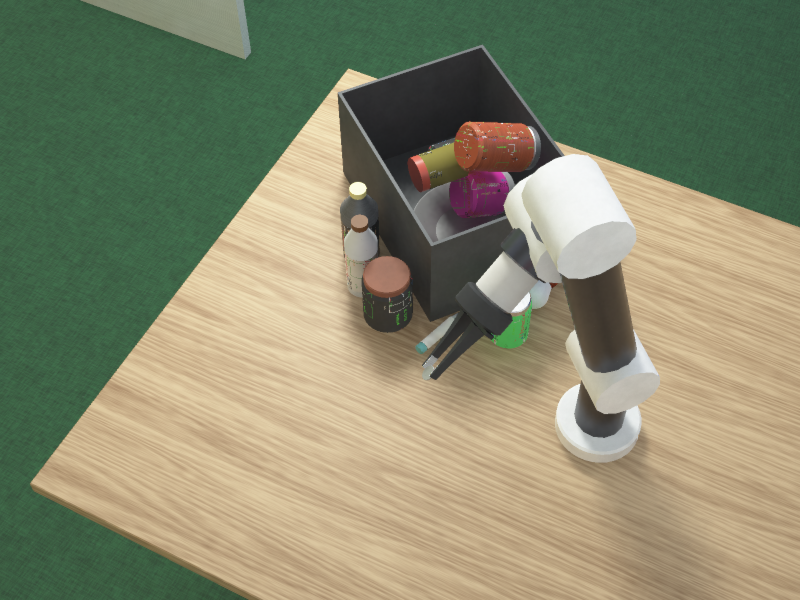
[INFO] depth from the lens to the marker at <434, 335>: 6.9 ft.
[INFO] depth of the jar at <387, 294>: 6.7 ft.
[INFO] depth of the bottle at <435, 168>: 7.0 ft.
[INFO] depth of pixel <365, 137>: 6.9 ft.
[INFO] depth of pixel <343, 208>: 7.0 ft.
